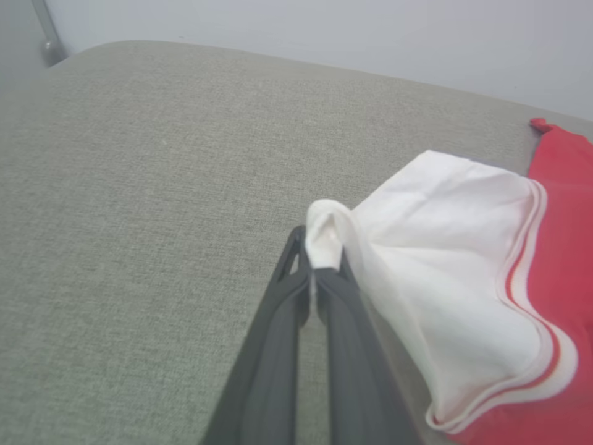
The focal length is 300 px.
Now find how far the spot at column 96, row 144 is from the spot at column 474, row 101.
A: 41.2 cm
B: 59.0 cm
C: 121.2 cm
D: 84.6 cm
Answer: A: 41.2 cm
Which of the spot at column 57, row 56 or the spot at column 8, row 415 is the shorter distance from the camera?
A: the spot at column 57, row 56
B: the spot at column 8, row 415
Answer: B: the spot at column 8, row 415
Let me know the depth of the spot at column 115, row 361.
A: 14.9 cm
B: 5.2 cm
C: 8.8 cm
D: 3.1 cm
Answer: A: 14.9 cm
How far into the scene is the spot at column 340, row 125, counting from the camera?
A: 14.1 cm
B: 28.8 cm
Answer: B: 28.8 cm
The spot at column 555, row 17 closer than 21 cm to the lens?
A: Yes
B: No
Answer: B: No
